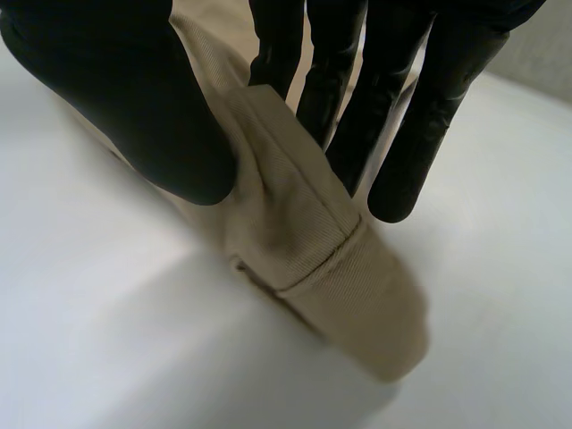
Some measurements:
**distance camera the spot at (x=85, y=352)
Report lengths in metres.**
0.232

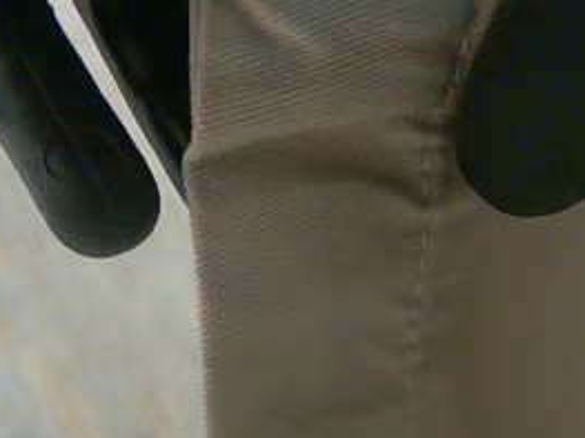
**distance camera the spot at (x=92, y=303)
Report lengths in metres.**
0.727

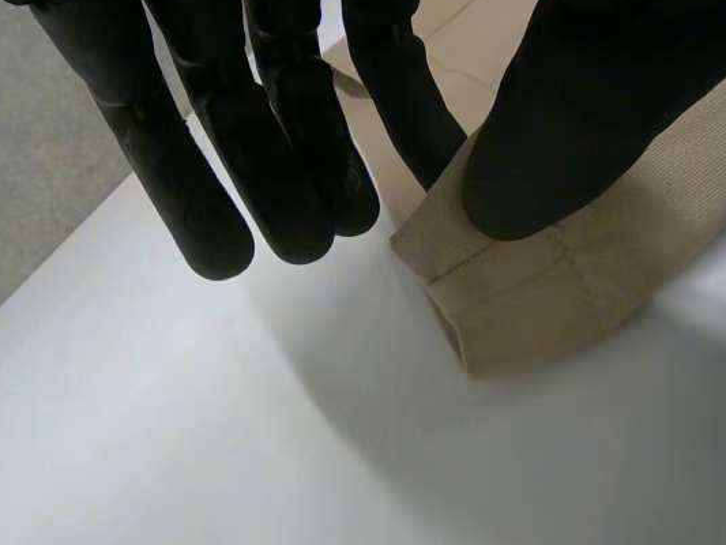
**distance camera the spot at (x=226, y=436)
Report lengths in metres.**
0.236

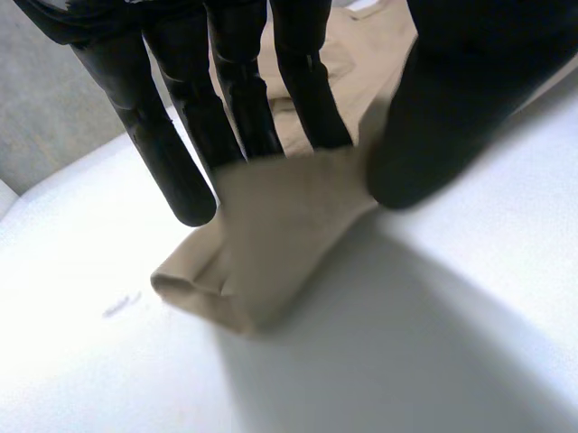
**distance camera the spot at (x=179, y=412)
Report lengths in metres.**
0.188

